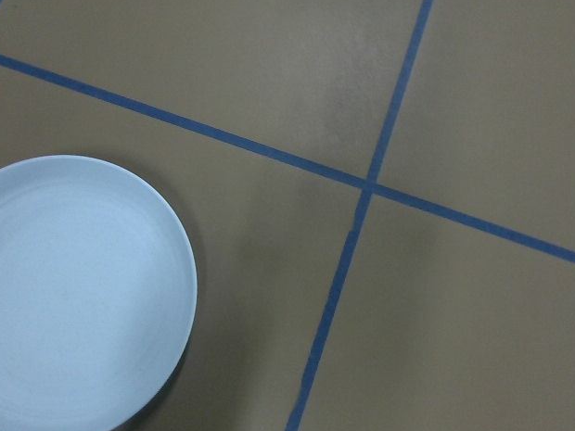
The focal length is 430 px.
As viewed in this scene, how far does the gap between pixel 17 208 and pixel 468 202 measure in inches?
15.77

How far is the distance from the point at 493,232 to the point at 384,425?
0.642 feet

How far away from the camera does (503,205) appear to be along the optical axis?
0.40 m

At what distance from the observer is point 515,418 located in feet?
1.17

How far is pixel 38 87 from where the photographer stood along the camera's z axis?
0.41m

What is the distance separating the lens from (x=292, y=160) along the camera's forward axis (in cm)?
39.8

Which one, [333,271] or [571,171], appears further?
[571,171]

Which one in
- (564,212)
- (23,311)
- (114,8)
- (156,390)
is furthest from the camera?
(114,8)

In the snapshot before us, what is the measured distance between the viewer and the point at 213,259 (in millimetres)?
379

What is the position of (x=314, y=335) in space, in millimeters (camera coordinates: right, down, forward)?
(23, 103, 367)

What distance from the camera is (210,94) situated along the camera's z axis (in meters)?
0.41

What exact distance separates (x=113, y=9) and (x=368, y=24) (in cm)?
25.4

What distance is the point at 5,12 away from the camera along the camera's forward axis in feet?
1.38

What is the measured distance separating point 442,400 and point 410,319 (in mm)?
71

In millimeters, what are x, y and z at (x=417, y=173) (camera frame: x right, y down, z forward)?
(122, -39, 400)

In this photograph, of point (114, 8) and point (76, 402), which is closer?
point (76, 402)

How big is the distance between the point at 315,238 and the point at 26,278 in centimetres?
24.9

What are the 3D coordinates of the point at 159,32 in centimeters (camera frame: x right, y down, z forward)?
(-12.6, -17.9, 42.1)

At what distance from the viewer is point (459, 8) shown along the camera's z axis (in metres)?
0.44

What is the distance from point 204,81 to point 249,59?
0.158 ft

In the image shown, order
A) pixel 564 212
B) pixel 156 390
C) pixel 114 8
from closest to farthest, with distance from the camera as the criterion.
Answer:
1. pixel 156 390
2. pixel 564 212
3. pixel 114 8

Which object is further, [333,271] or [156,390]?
[333,271]

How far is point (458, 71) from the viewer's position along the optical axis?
1.388ft
